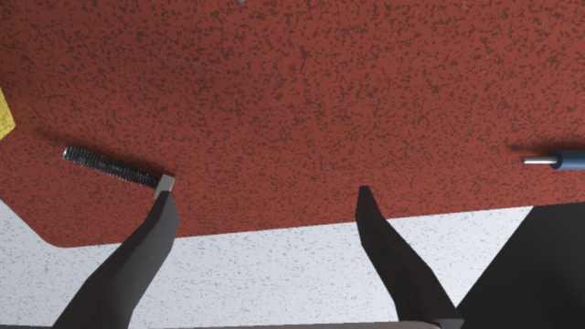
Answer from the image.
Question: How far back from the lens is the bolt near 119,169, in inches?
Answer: 7.4 inches.

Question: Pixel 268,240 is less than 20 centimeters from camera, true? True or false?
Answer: False.

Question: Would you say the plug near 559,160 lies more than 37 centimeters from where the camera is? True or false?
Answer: False.

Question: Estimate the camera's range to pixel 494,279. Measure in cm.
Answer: 163.1 centimeters.

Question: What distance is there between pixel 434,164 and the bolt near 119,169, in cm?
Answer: 17.8 centimeters.

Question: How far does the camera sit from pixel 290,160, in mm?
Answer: 193 millimeters.

